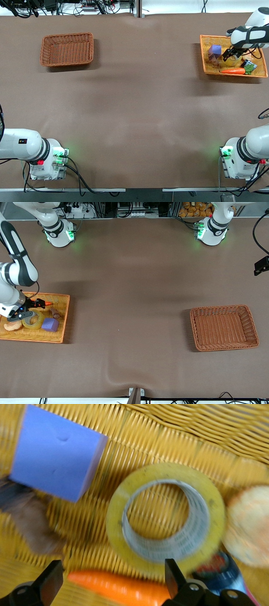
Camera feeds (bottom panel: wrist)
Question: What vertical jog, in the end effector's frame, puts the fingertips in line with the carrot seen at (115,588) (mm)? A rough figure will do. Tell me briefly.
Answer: About 50 millimeters down.

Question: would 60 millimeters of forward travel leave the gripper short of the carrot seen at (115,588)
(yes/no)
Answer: No.

